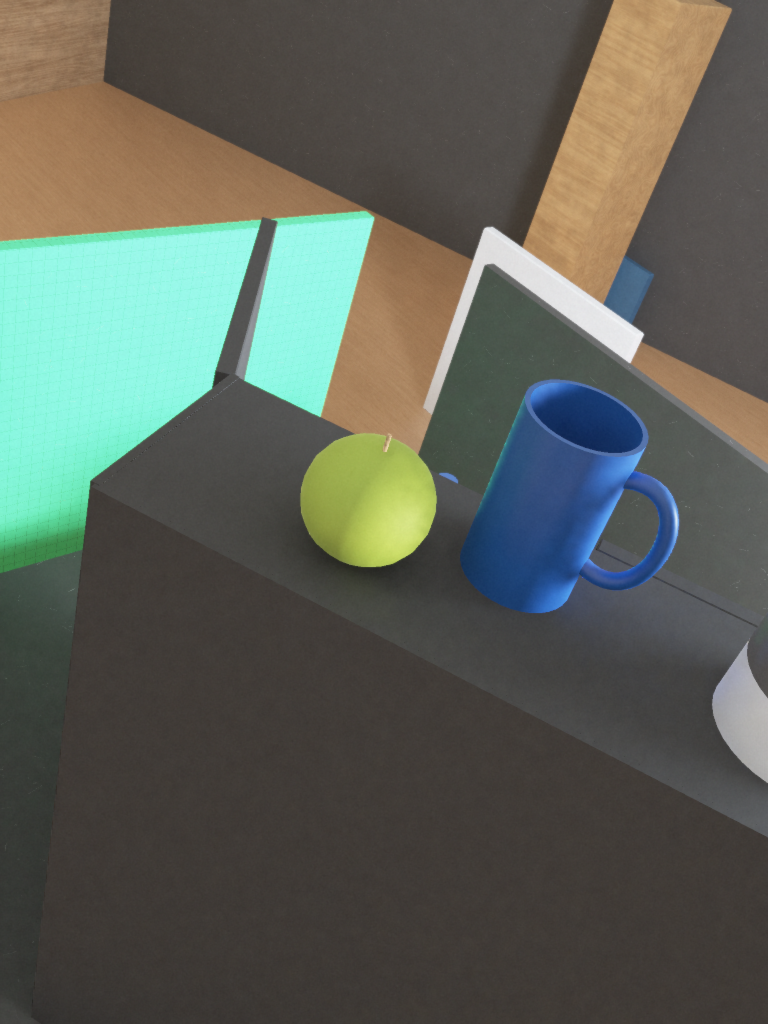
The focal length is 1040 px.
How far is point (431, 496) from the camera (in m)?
0.545
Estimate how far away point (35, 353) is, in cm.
131.6
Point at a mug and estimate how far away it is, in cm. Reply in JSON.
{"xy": [561, 499], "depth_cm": 52.6}
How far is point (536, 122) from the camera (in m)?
4.330
